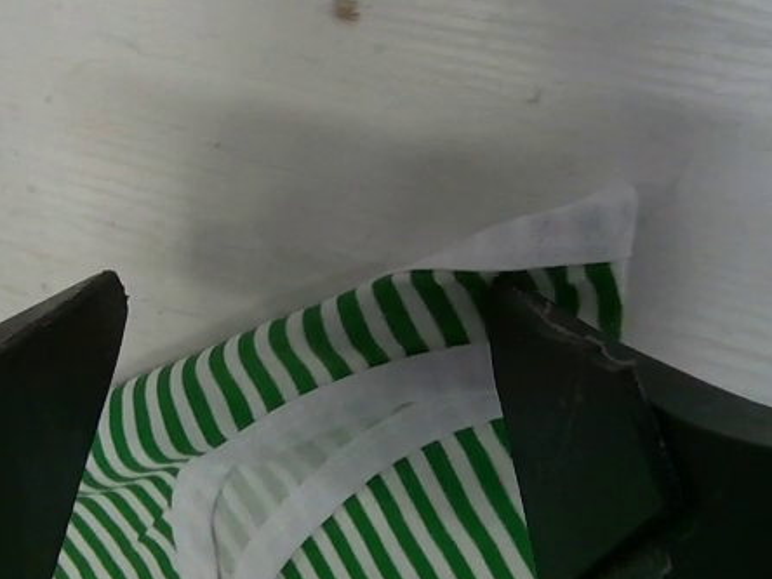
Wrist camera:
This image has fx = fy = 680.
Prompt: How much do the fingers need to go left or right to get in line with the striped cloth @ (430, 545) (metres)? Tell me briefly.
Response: Maybe 0.032 m to the right.

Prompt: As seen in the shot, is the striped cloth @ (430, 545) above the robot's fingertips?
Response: No.

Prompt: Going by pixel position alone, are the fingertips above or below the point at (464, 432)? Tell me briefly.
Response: The fingertips appear above the point at (464, 432) in the image.

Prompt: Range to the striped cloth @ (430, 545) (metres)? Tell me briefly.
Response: Close to 0.175 m.

